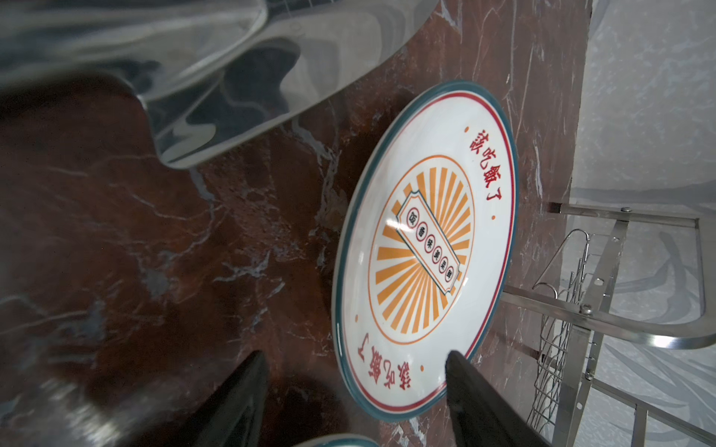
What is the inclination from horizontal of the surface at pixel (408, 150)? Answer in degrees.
29°
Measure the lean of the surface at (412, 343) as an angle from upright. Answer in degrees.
81°
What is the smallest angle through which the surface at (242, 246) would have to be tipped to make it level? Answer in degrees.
0°
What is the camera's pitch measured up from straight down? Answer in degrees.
42°
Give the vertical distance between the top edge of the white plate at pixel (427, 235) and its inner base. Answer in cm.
1.9 centimetres
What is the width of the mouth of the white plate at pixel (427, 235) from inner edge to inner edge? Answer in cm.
19.0 centimetres
